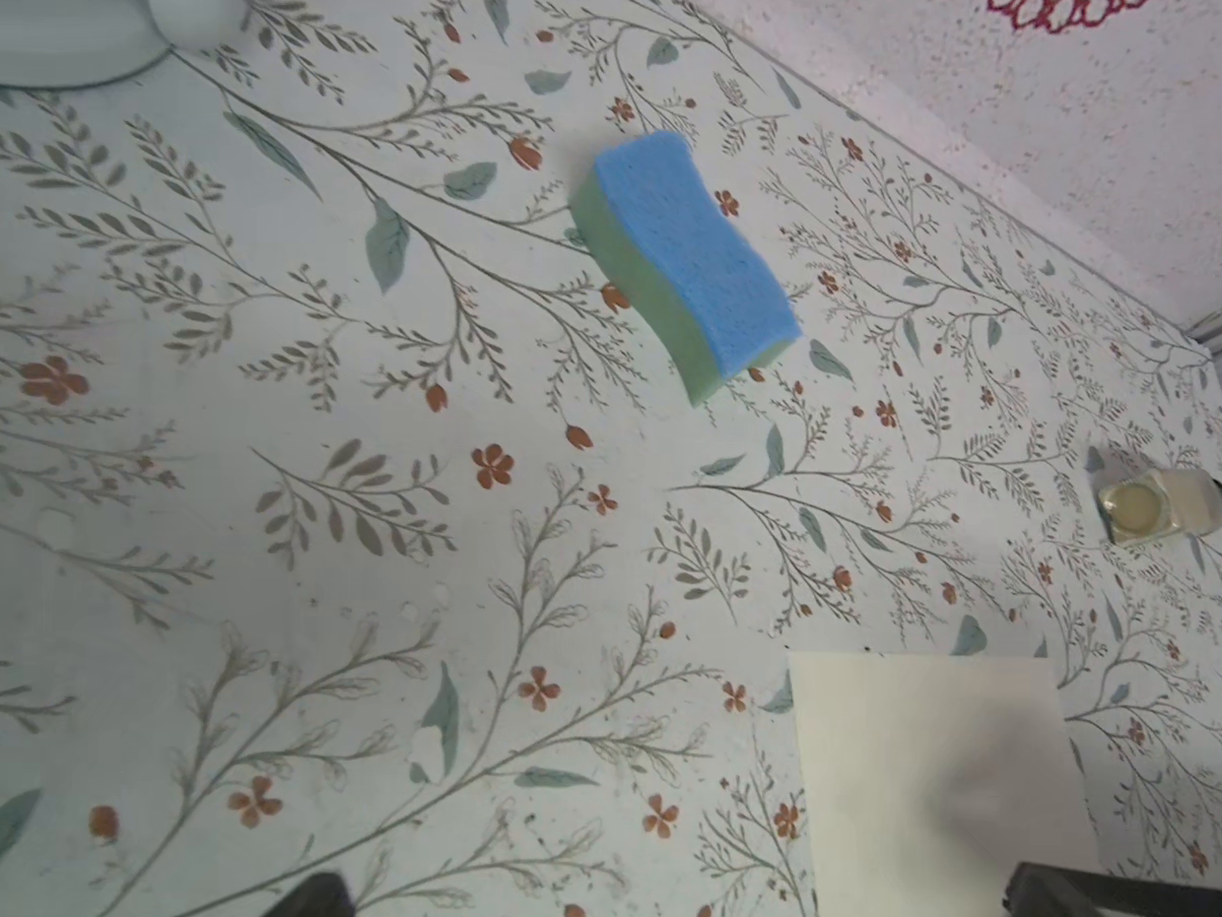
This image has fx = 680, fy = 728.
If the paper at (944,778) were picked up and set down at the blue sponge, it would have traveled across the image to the left.
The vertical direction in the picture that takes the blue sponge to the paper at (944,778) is down.
